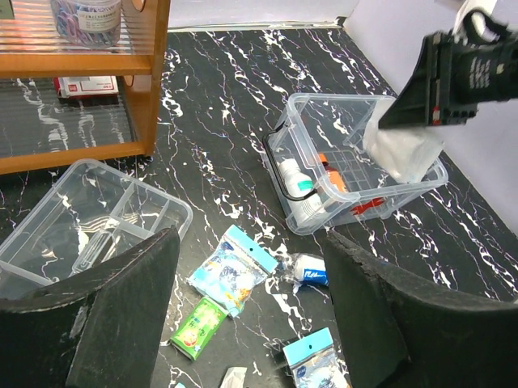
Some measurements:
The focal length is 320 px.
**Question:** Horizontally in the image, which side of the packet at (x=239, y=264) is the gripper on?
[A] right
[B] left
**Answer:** A

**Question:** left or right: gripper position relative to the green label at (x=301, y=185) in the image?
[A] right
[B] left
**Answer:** B

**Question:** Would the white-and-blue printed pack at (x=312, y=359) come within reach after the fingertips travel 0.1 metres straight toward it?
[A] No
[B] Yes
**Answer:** A

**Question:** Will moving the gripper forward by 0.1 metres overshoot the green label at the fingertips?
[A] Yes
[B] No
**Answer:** B

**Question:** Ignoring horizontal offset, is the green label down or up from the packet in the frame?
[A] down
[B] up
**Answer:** B

